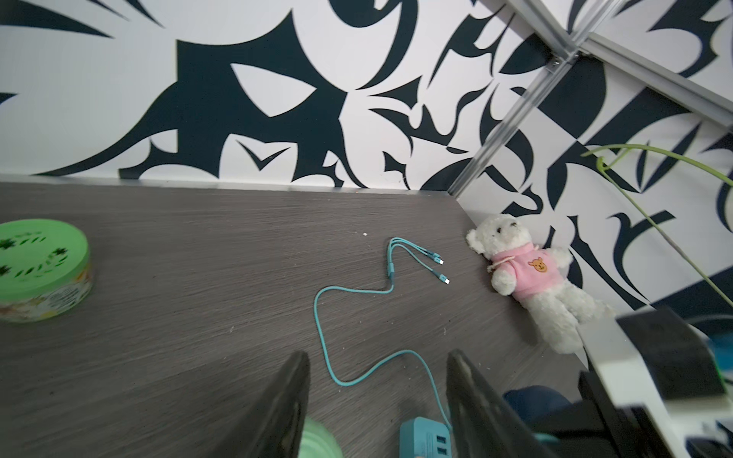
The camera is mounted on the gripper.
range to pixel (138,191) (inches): 13.4
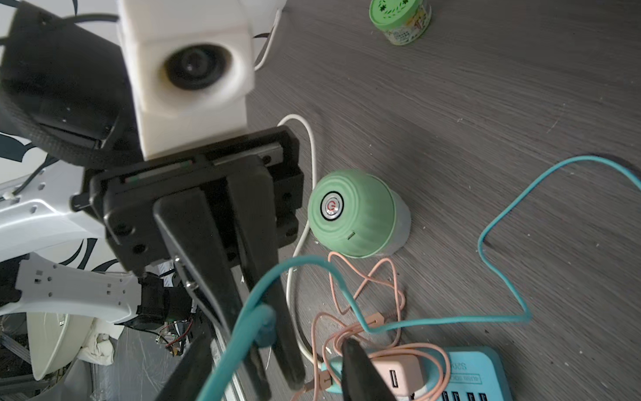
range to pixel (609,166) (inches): 11.0
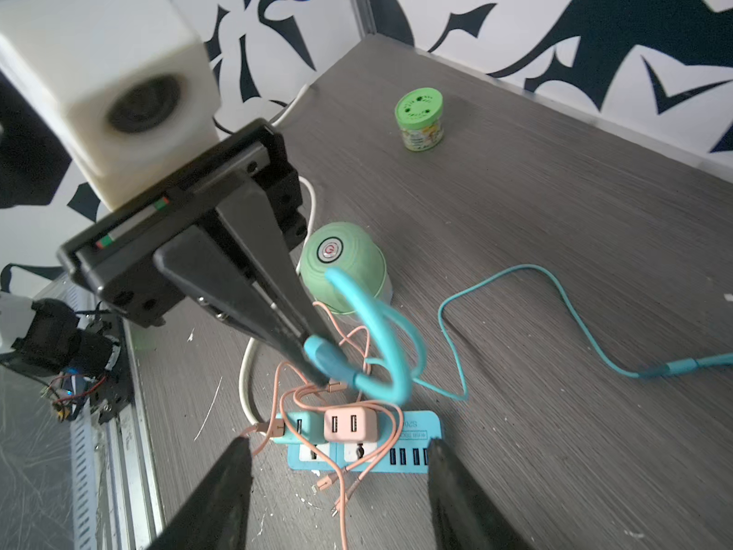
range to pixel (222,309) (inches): 4.6
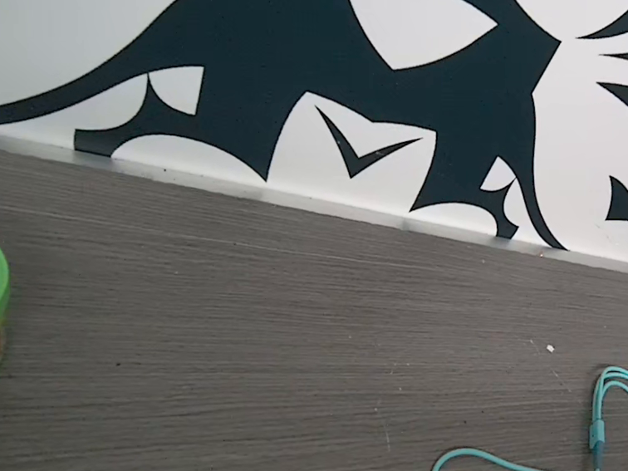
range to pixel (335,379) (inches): 14.8
